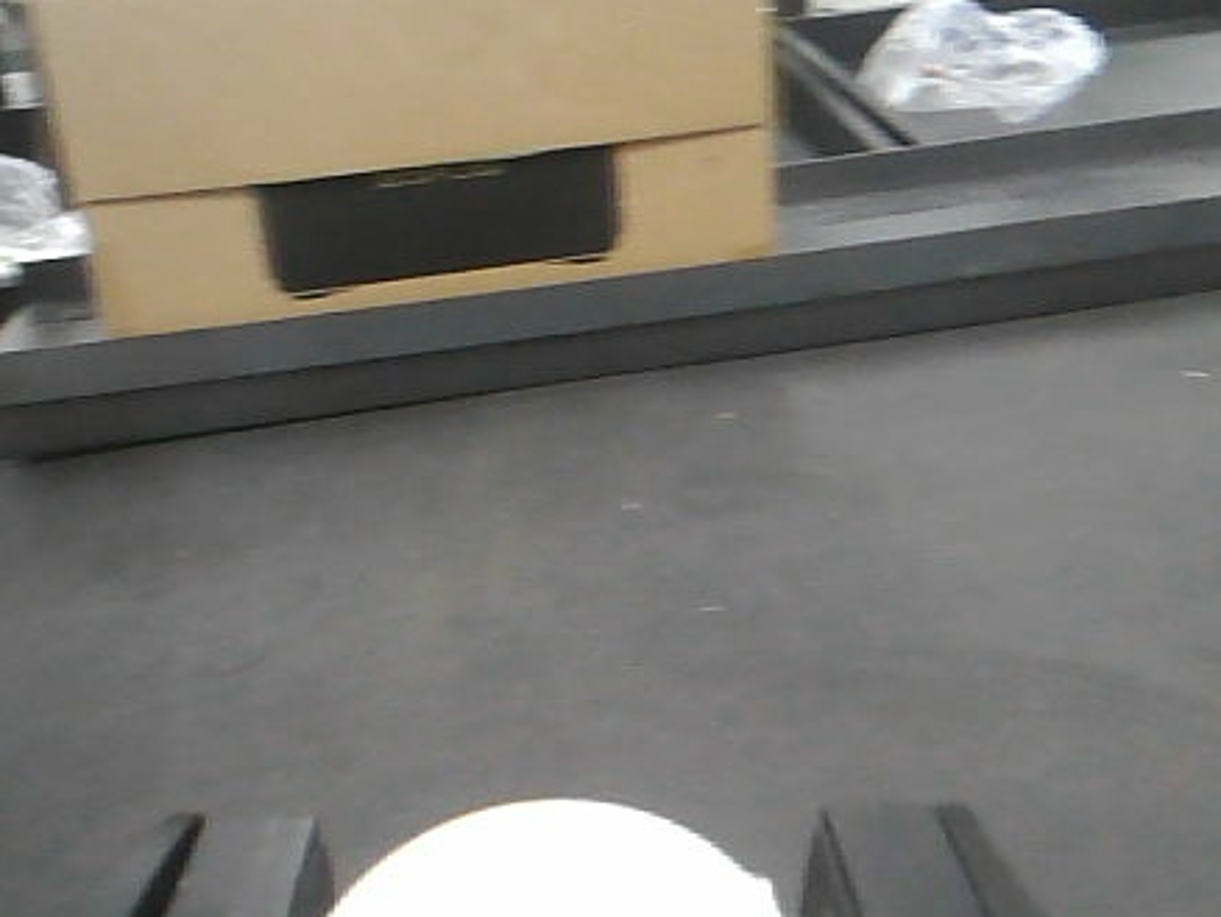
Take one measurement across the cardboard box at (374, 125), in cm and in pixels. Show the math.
True size ~ 46.1 cm
Opposite edges: (62, 161), (770, 80)
Apparent size = sqrt((770 - 62)**2 + (161 - 80)**2) = 713 px
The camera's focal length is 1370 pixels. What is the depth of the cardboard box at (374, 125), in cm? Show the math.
Distance = focal length * true size / apparent size = 1370 * 46.1 / 713 = 88.6 cm
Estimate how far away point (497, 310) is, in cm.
93.5
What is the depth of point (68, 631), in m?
0.776
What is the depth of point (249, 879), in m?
0.103
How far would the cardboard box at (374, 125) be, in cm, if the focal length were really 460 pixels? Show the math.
Distance = focal length * true size / apparent size = 460 * 46.1 / 713 = 29.7 cm
